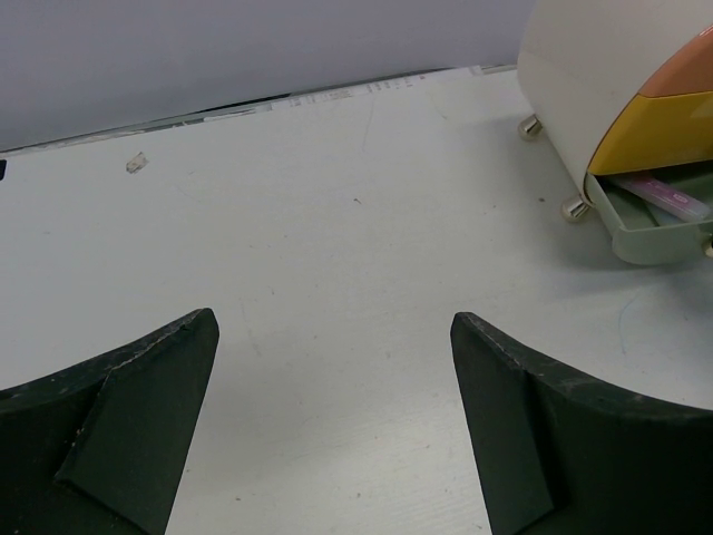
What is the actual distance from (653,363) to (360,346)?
0.873 feet

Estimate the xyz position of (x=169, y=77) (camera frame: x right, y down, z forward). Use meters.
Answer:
(-0.222, -0.242, 0.540)

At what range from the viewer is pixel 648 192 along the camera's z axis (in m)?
0.433

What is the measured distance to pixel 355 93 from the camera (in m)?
0.583

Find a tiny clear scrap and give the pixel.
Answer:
(137, 164)

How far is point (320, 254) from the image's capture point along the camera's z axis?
452 millimetres

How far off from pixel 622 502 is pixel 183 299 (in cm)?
41.9

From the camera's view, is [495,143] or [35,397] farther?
[495,143]

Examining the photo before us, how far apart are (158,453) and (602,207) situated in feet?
1.292

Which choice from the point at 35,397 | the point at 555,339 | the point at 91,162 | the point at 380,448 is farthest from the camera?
the point at 91,162

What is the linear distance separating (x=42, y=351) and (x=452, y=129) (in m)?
0.503

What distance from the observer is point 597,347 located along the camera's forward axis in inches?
15.77

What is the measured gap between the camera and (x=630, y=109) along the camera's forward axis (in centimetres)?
32.2

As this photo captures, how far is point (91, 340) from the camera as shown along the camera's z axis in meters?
0.408

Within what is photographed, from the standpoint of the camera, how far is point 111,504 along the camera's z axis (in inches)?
3.39

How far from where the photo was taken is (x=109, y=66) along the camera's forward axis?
1.666ft

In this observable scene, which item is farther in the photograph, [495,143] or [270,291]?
[495,143]

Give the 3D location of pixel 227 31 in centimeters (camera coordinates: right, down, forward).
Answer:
(-14.2, -28.2, 51.0)
